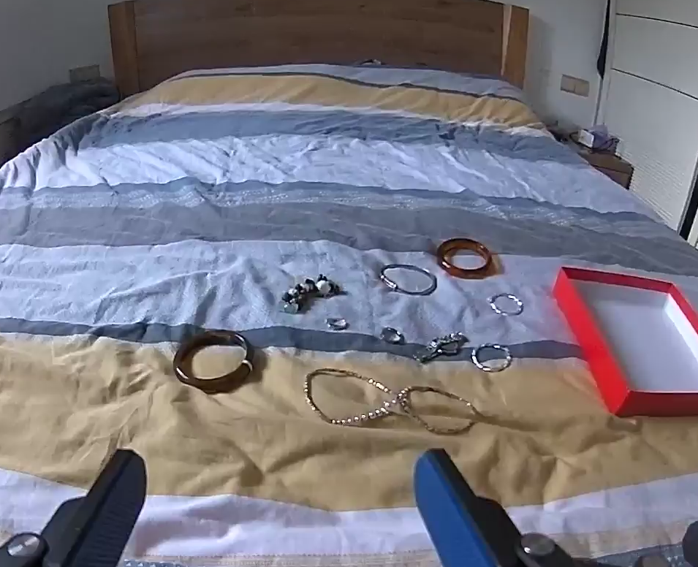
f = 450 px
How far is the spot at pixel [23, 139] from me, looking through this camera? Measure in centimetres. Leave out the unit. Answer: 154.1
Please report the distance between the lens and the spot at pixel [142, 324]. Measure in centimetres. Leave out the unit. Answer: 42.0
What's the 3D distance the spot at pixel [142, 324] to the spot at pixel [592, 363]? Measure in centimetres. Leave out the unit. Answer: 46.8
